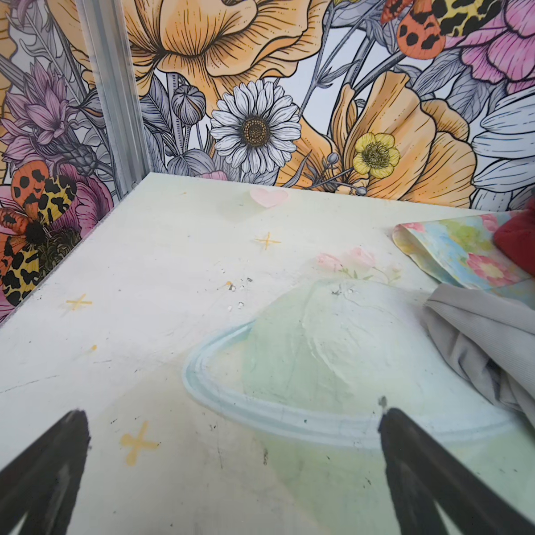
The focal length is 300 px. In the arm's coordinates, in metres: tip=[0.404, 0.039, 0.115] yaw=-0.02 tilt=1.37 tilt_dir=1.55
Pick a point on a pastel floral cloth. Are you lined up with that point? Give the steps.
Pastel floral cloth: pixel (467, 254)
Spot straight below the gripper: (233, 527)
Error right in the picture: about 0.237 m
Error up in the picture: about 0.195 m
Picture right, in the arm's axes = (cos(yaw), sin(yaw)) = (cos(-0.02), sin(-0.02)) = (1.000, -0.020)
Picture up, in the arm's axes = (-sin(yaw), cos(yaw)) = (0.020, 1.000)
Move = error right * picture right + error up * picture up = 0.237 * (1.000, -0.020) + 0.195 * (0.020, 1.000) = (0.241, 0.190) m
Target = tip + move = (0.404, 0.039) + (0.241, 0.190) = (0.645, 0.229) m
Distance to move = sqrt(0.241^2 + 0.190^2) = 0.307 m
Lined up (within 0.02 m)? 0.307 >= 0.02, so no
